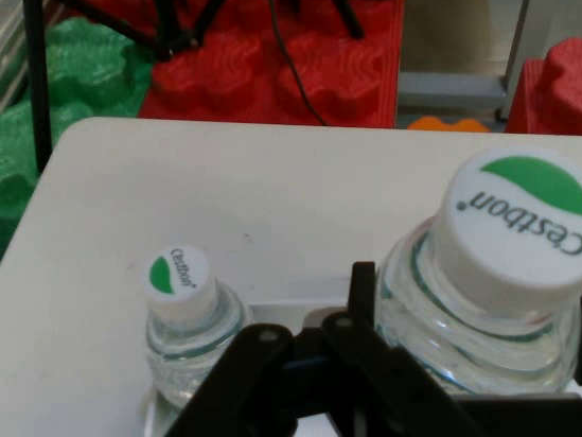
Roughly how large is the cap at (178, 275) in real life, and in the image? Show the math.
Physical span ≈ 3.5 cm
Opposite edges: (175, 246), (185, 322)
Span in pixels = √((185 − 175)² + (322 − 246)²) = 77 px
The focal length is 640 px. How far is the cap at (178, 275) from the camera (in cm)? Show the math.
Depth = focal length × physical span / span in pixels = 640 × 3.5 / 77 = 29.1 cm
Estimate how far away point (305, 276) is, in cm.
51.0
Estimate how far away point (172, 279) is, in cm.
28.8
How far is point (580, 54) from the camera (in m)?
0.731
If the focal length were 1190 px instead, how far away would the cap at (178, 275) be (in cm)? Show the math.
Depth = focal length × physical span / span in pixels = 1190 × 3.5 / 77 = 54.1 cm
